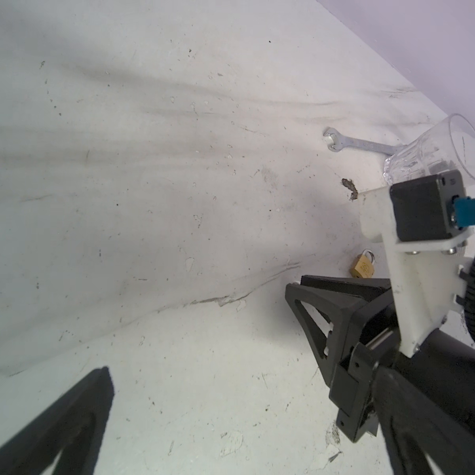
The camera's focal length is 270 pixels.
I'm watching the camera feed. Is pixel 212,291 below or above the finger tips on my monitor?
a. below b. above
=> b
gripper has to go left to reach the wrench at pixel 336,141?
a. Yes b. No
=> b
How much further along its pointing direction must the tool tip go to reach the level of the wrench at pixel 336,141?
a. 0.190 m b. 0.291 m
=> b
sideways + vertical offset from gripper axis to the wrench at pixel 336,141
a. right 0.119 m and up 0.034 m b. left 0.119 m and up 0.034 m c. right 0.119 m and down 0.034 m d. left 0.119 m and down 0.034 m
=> a
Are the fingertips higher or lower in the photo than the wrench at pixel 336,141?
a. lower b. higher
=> a
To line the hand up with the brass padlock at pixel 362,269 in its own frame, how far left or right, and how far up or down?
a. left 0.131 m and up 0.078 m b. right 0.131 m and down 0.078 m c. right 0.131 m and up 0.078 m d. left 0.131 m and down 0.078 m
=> b
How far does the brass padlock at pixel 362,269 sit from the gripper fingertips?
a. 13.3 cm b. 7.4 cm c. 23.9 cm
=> c
